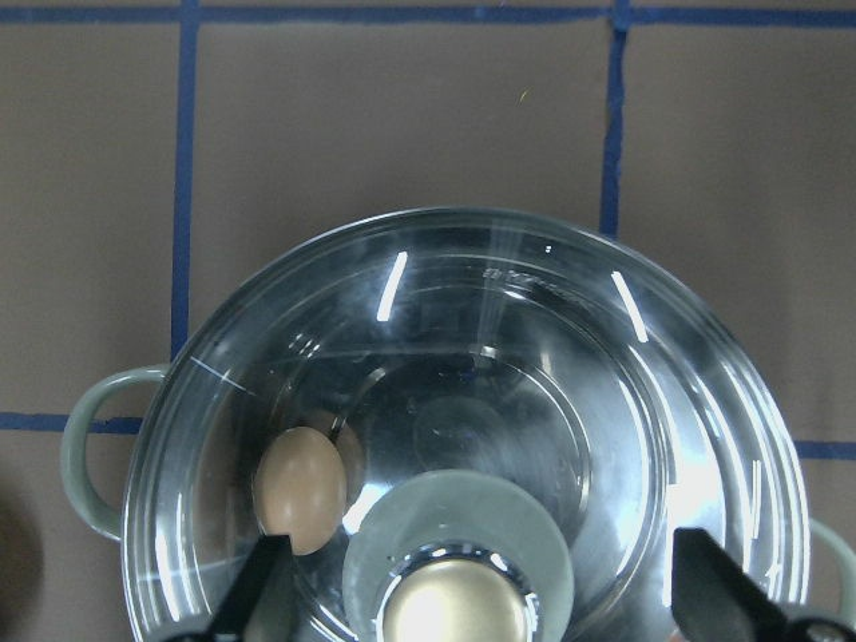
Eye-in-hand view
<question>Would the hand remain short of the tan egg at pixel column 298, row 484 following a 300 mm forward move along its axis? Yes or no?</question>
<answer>no</answer>
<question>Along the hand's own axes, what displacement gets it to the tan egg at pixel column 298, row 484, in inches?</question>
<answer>The hand-frame displacement from the fingertips to the tan egg at pixel column 298, row 484 is 3 in left, 1 in down and 5 in forward.</answer>
